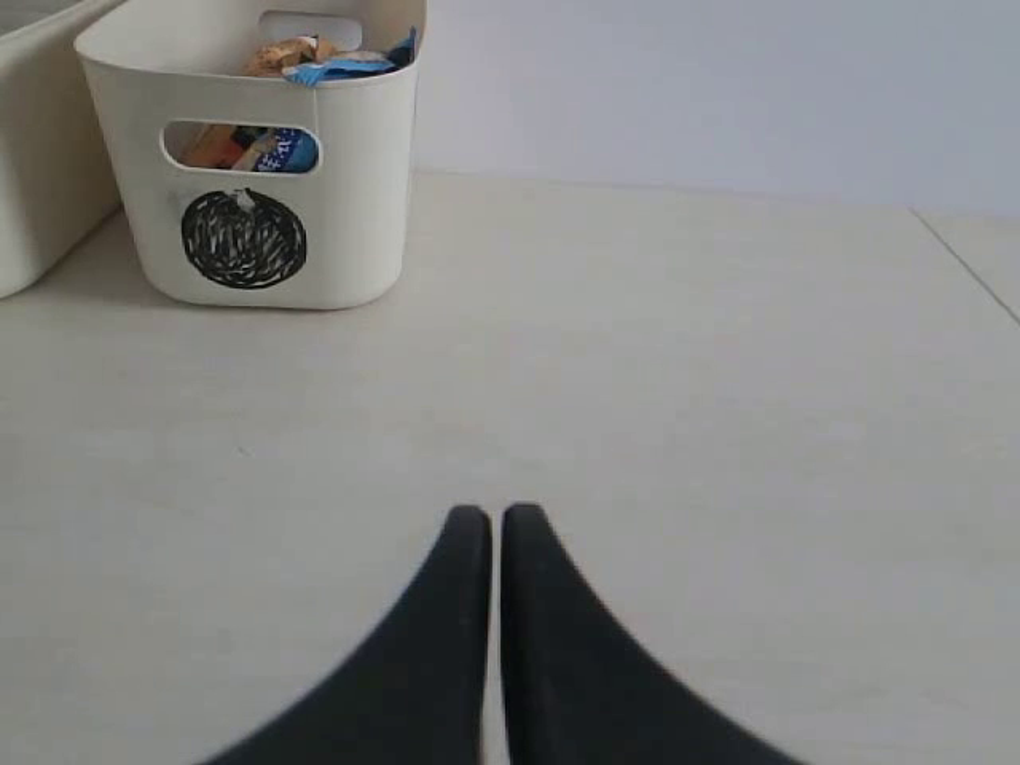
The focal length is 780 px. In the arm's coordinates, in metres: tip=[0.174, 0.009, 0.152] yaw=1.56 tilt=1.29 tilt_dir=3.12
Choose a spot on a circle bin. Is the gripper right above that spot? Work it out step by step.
Circle bin: pixel (324, 247)
Where the gripper would land: below the picture
Error right in the picture ≈ -0.092 m
Error up in the picture ≈ 0.315 m
Picture right, in the arm's axes = (cos(yaw), sin(yaw)) = (cos(1.56), sin(1.56)) = (0.011, 1.000)
Picture up, in the arm's axes = (-sin(yaw), cos(yaw)) = (-1.000, 0.011)
Move = error right × picture right + error up × picture up = -0.092 × (0.011, 1.000) + 0.315 × (-1.000, 0.011) = (-0.316, -0.089) m
New position = tip + move = (0.174, 0.009) + (-0.316, -0.089) = (-0.142, -0.080) m
Length of the move = √((-0.316)² + (-0.089)²) = 0.328 m
Lined up (within 0.02 m)? 0.328 ≥ 0.02, so no
